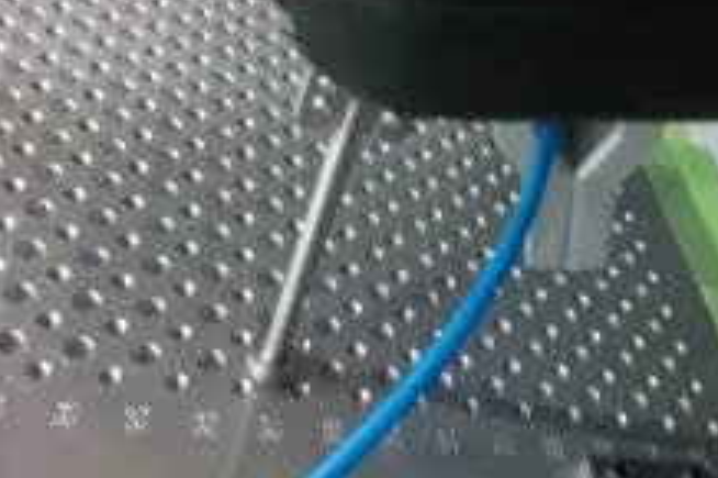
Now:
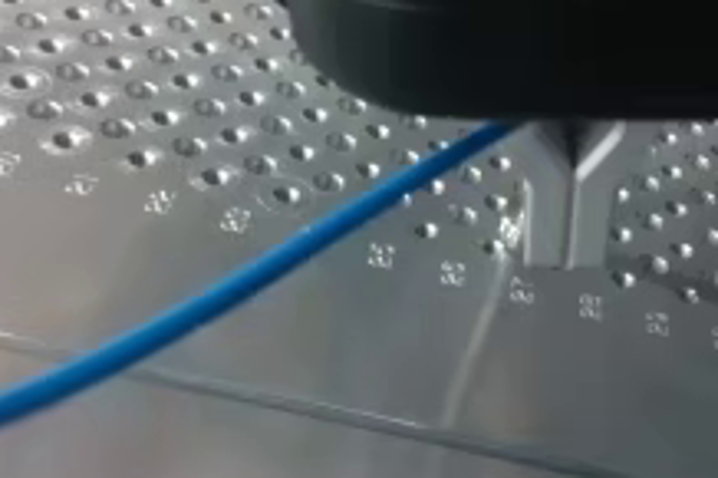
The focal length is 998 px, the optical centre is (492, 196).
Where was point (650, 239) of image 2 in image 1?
[383, 350]
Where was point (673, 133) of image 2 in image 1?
[399, 234]
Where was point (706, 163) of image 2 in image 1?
[428, 261]
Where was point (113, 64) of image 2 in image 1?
out of view
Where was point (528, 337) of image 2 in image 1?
[278, 475]
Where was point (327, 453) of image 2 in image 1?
out of view
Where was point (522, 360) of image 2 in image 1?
out of view
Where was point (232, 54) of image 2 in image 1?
out of view
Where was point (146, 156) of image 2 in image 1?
out of view
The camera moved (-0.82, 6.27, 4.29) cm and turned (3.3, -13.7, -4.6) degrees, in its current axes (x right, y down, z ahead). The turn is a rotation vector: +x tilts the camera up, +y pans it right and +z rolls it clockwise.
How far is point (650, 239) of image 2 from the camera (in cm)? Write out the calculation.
Same point in image 1: (383, 350)
Lens distortion: small
With the camera's turn undone = (383, 350) rotated by (-3.3, 13.7, 4.6) degrees = (608, 410)
Parallax in y = 410 − 239 = 171 px
Pixels from centre = 410 − 196 = 214 px
Depth = (focal length × move down − pixels from centre × move ahead) ÷ parallax = (998 × 6.27 − 214 × 4.29) ÷ 171 = (6257.46 − 918.06) ÷ 171 = 5339.4 ÷ 171 = 31.2 cm
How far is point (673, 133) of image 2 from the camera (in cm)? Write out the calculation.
Same point in image 1: (399, 234)
Lens distortion: small
With the camera's turn undone = (399, 234) rotated by (-3.3, 13.7, 4.6) degrees = (634, 294)
Parallax in y = 294 − 133 = 161 px
Pixels from centre = 294 − 196 = 98 px
Depth = (focal length × move down − pixels from centre × move ahead) ÷ parallax = (998 × 6.27 − 98 × 4.29) ÷ 161 = (6257.46 − 420.42) ÷ 161 = 5837.04 ÷ 161 = 36.3 cm
